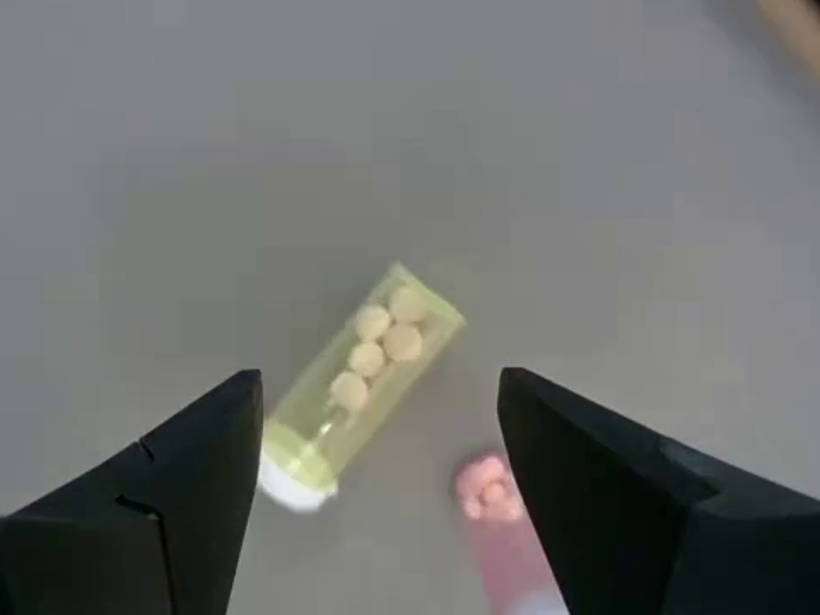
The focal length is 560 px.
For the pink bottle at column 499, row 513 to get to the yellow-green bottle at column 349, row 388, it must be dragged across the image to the left.
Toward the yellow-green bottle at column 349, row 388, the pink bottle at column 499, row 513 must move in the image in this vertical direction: up.
